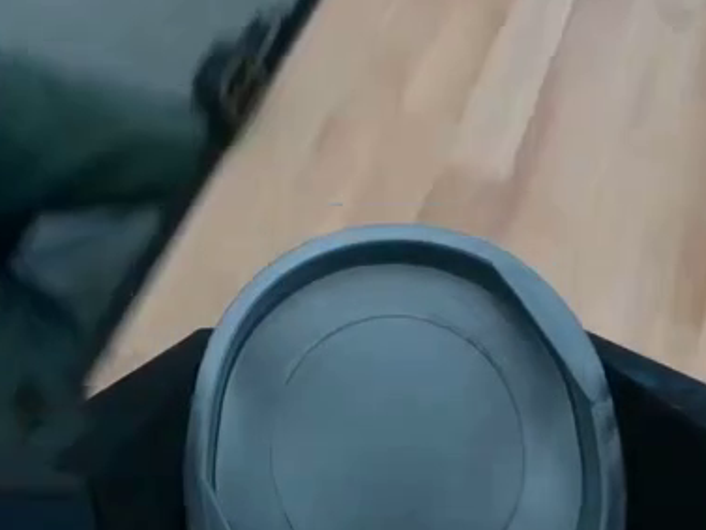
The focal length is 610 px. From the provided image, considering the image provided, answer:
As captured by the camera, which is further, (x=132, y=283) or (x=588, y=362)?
(x=132, y=283)

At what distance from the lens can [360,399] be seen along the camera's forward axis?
98 millimetres

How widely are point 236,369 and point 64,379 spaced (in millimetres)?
338

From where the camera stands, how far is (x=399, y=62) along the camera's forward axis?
1.523ft

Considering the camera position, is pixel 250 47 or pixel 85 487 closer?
pixel 85 487

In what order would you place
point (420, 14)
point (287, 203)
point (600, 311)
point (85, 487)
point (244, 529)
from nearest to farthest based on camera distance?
1. point (85, 487)
2. point (244, 529)
3. point (600, 311)
4. point (287, 203)
5. point (420, 14)

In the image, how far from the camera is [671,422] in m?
0.075

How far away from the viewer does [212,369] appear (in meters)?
0.092

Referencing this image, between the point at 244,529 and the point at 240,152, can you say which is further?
the point at 240,152

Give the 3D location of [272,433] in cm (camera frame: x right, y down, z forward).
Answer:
(-1.3, 2.6, 9.6)

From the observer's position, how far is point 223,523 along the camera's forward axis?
0.086m

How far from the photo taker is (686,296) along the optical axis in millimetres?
374

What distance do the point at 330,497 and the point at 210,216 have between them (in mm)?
350

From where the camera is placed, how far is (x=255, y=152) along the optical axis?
17.39 inches

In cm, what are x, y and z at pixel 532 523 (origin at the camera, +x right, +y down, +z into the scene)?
(2.7, 3.9, 9.2)

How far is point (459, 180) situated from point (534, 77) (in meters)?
0.106

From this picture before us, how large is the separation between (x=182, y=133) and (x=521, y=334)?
15.96 inches

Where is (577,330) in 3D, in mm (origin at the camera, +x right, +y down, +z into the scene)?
(34, 10, 93)

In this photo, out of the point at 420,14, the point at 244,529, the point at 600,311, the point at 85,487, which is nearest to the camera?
the point at 85,487

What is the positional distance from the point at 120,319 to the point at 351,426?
1.104ft

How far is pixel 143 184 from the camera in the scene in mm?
443

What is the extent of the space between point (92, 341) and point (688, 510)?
38.4 cm

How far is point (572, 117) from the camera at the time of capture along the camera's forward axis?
43.2cm
